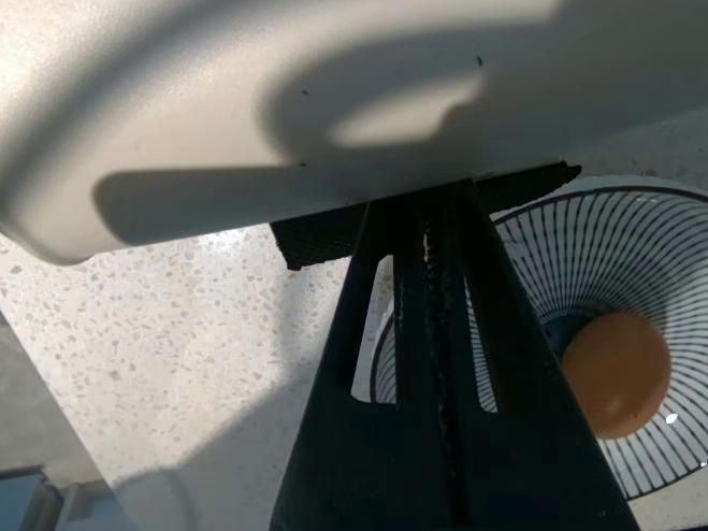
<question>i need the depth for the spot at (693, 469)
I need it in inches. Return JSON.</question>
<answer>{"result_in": 13.0}</answer>
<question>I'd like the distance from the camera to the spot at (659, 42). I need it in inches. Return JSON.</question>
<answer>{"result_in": 3.3}</answer>
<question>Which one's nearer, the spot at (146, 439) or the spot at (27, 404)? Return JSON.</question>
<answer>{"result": "spot at (146, 439)"}</answer>
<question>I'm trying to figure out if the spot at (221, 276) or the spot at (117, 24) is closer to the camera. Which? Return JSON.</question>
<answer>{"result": "spot at (117, 24)"}</answer>
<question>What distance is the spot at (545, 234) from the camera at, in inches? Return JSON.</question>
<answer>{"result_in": 10.2}</answer>
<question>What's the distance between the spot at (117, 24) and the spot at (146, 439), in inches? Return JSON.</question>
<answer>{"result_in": 11.8}</answer>
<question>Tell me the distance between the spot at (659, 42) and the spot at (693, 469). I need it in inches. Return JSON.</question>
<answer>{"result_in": 11.9}</answer>
